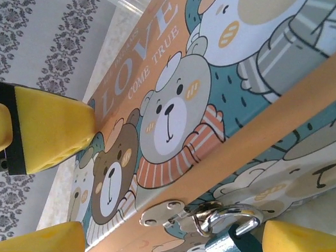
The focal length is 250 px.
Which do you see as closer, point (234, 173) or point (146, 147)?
point (234, 173)

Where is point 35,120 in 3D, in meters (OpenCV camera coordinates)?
(-0.083, -0.004, 0.159)

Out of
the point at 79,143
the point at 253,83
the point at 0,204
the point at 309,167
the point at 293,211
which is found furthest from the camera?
the point at 0,204

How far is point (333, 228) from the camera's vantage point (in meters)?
0.10

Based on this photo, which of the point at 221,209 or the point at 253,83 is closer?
the point at 253,83

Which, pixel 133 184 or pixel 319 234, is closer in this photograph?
pixel 319 234

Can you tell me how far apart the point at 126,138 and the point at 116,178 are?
0.74 inches

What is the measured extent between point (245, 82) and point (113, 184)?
3.03 inches

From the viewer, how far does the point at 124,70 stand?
0.511 ft

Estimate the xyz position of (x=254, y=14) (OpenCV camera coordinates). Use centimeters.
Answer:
(2.5, -3.2, 7.4)

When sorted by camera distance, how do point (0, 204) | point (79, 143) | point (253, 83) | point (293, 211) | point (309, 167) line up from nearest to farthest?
1. point (253, 83)
2. point (309, 167)
3. point (293, 211)
4. point (79, 143)
5. point (0, 204)

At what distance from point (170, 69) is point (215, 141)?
0.05 metres

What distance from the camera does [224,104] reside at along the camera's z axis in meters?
0.07

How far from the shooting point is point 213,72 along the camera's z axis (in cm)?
8.2

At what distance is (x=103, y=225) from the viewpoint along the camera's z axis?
11.0 cm

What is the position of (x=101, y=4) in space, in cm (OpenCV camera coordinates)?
(-18.2, -33.2, 70.8)

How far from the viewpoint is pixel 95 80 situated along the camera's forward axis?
568 mm

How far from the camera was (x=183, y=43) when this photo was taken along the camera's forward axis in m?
0.10

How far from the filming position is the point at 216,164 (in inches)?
2.99

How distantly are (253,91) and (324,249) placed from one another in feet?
0.16

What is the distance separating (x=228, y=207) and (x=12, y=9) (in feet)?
2.33

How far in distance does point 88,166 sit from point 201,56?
0.10 metres

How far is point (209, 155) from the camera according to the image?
0.237ft
